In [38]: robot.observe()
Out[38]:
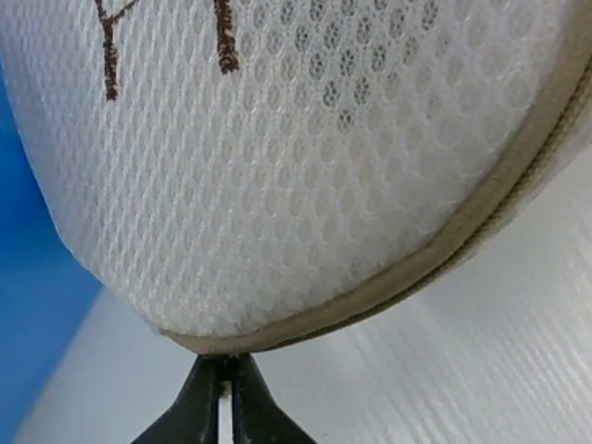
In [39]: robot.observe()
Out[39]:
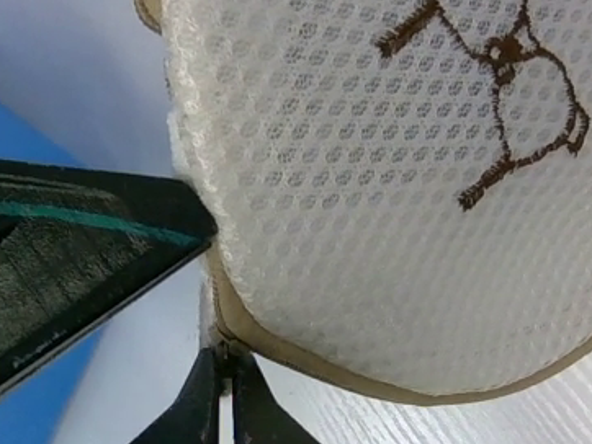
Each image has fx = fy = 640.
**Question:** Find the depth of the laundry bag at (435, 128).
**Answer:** 0.131 m

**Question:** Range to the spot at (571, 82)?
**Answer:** 0.145 m

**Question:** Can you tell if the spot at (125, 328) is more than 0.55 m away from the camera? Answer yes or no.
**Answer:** no

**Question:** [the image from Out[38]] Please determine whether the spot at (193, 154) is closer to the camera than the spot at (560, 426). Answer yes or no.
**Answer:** yes

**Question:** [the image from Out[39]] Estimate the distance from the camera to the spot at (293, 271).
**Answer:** 0.124 m

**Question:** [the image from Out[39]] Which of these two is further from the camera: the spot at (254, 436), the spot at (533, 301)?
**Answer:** the spot at (533, 301)

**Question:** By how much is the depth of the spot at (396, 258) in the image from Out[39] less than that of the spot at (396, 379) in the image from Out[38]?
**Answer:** 0.073 m

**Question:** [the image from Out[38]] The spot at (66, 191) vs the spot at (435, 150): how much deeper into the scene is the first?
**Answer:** 0.046 m

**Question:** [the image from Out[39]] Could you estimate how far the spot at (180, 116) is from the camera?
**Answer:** 0.115 m

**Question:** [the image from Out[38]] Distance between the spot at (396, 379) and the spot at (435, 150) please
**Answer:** 0.124 m

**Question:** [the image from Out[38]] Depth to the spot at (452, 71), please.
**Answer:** 0.097 m

